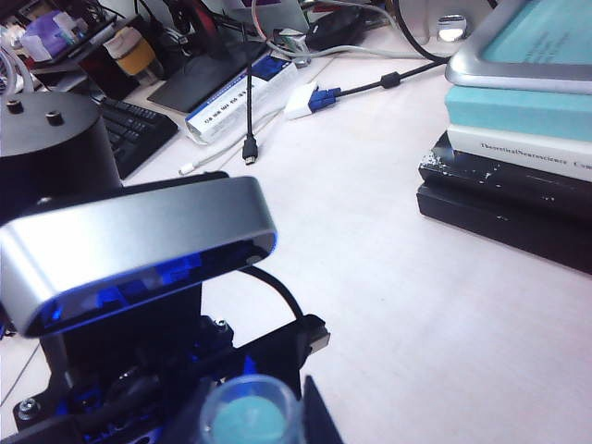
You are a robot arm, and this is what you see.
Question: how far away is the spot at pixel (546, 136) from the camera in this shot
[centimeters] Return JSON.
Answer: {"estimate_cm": 27}

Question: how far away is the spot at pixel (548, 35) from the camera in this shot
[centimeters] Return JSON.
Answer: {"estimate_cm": 30}

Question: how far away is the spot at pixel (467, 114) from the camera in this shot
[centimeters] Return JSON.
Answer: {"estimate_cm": 30}

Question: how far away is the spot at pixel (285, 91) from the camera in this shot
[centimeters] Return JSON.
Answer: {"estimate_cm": 67}

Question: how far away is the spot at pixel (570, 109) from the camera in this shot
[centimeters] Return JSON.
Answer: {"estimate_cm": 25}

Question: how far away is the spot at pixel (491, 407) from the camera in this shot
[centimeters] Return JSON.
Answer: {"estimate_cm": 25}

